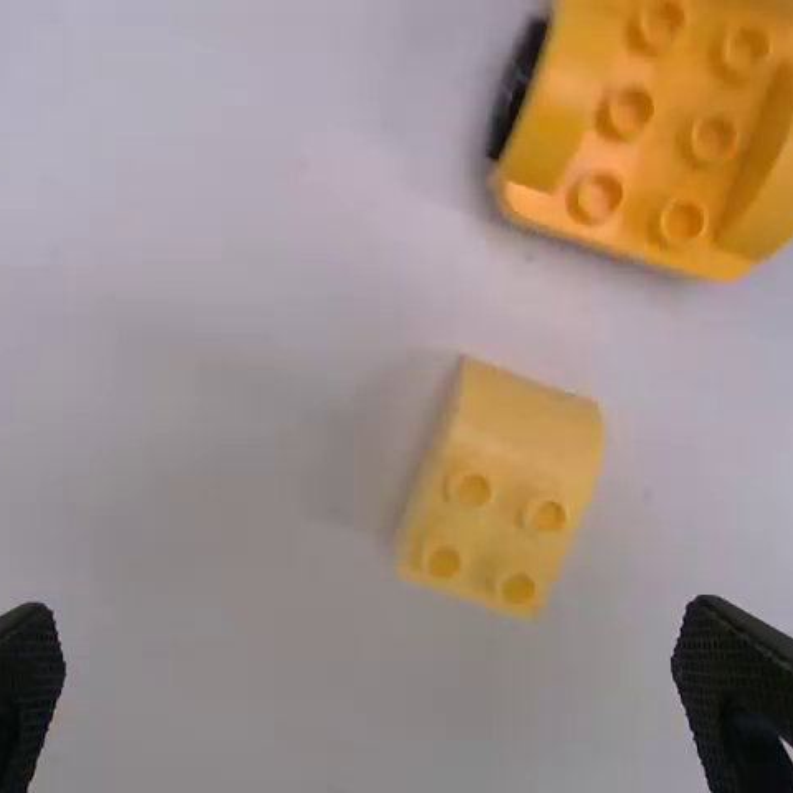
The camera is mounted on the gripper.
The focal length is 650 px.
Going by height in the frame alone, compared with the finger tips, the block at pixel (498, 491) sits higher.
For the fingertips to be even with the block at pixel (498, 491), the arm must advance 4.4 cm.
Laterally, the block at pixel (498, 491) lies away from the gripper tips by 2.7 cm right.
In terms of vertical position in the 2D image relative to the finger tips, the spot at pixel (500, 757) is further down.
